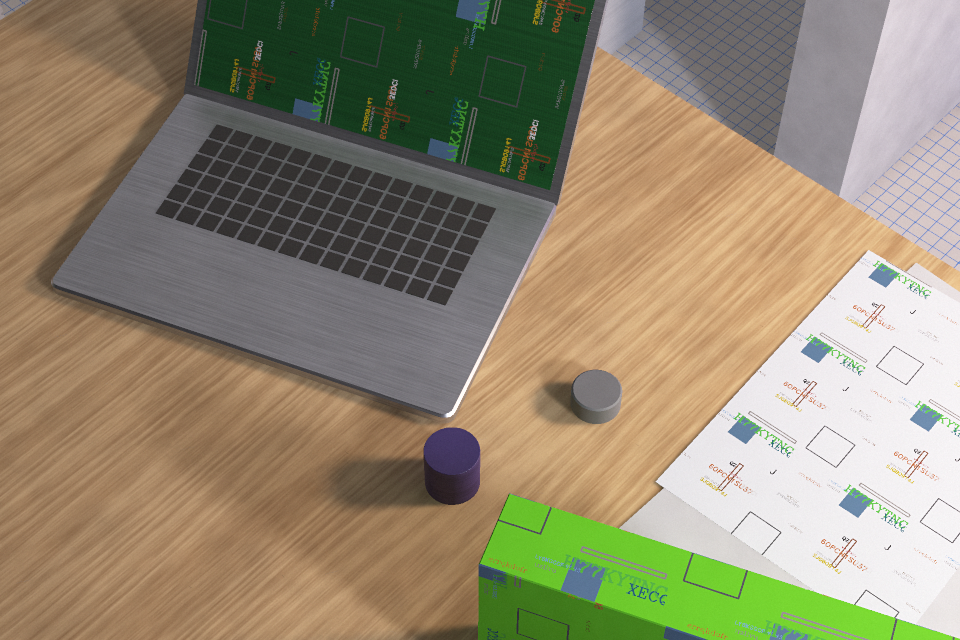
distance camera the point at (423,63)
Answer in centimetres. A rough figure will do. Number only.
139
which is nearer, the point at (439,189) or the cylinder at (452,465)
cylinder at (452,465)
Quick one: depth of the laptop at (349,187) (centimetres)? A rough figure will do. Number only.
140
